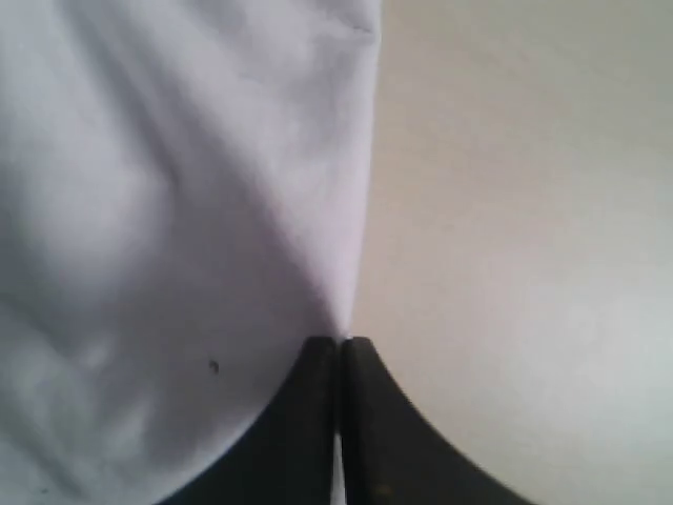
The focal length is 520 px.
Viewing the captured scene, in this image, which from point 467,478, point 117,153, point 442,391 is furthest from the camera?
point 442,391

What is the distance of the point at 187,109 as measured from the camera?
5.25 inches

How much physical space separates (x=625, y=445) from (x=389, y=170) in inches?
5.79

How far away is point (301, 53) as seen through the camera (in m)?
0.143

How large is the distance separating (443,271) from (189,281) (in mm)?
82

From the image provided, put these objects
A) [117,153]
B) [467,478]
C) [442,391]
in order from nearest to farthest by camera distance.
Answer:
1. [467,478]
2. [117,153]
3. [442,391]

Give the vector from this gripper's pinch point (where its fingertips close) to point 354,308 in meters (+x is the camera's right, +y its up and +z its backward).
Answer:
(0.005, 0.009, -0.045)

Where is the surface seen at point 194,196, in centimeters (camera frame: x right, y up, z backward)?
(-3.8, 1.0, -14.0)

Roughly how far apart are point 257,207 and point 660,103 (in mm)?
158

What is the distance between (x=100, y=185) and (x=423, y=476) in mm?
107

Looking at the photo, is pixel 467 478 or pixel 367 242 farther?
pixel 367 242

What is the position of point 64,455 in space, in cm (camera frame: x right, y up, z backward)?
(-7.0, -5.8, -13.5)

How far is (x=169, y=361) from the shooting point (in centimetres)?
14.2

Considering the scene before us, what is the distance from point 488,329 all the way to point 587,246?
0.162ft

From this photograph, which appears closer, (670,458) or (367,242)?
(367,242)

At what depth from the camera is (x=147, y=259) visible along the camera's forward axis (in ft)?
0.457

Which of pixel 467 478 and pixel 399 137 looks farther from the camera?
pixel 399 137

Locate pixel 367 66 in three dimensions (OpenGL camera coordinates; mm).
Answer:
(10, 49, -153)

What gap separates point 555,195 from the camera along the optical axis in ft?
0.603

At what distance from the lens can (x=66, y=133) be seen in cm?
13.0

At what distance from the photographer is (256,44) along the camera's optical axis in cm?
13.8

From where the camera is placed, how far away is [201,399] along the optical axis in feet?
0.469

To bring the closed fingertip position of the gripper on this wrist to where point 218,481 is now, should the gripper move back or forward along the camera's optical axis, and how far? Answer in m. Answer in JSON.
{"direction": "back", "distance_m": 0.055}

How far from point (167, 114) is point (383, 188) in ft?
0.222

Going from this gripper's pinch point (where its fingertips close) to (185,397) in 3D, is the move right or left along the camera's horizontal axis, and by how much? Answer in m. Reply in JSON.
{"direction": "left", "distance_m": 0.042}

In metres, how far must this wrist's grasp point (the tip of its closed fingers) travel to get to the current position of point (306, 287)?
0.035

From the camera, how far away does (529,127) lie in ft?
0.584
